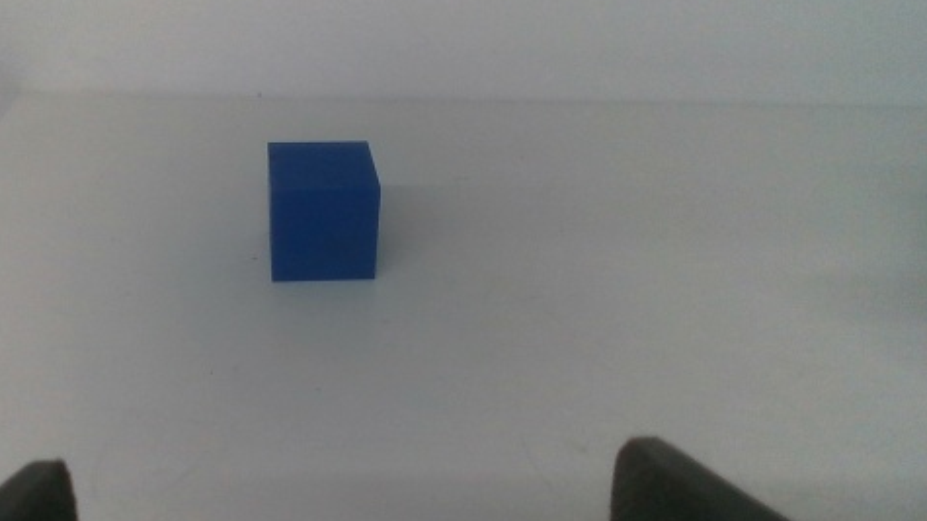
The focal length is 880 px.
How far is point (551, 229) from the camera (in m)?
0.48
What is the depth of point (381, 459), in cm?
33.5
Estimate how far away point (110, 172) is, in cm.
53.3
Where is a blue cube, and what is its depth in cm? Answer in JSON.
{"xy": [321, 172], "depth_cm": 41.5}
